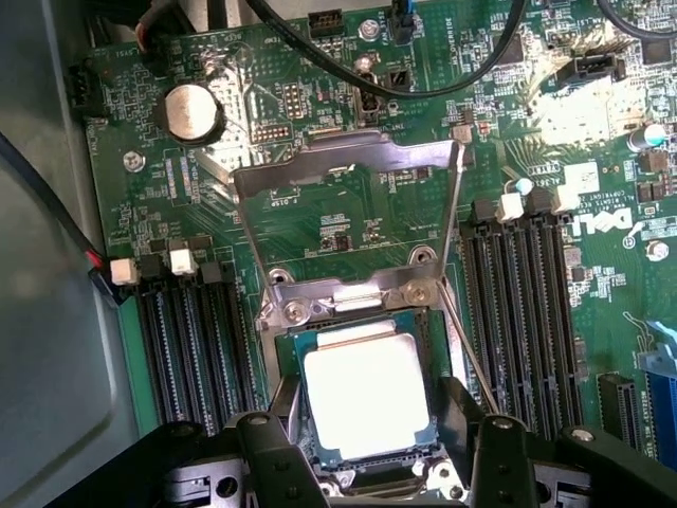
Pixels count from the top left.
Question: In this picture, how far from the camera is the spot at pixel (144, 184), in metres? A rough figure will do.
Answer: 0.16 metres.

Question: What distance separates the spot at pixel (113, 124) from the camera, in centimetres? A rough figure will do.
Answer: 16 centimetres.

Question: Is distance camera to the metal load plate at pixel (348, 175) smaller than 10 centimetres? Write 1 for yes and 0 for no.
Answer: 0

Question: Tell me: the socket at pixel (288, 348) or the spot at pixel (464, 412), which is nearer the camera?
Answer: The spot at pixel (464, 412).

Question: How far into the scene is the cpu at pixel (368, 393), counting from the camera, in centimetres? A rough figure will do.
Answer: 15 centimetres.

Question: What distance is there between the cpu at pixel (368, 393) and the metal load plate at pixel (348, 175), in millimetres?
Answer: 82 millimetres.

